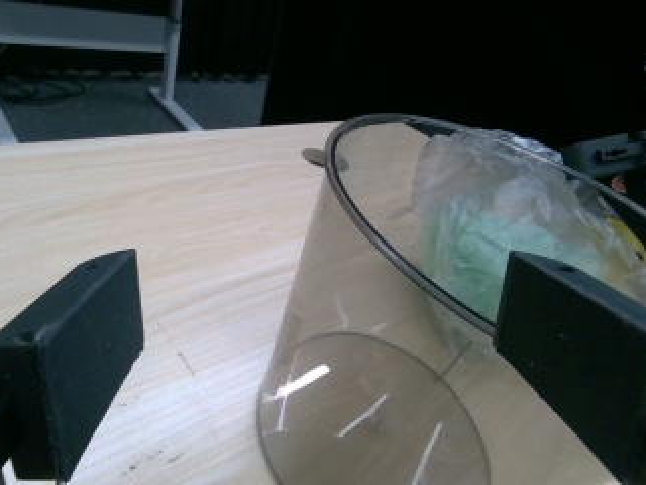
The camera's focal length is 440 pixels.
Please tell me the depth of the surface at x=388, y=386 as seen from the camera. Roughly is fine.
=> 141 mm
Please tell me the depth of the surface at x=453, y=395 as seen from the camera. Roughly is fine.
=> 129 mm
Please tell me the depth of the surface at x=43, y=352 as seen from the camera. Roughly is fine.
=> 58 mm
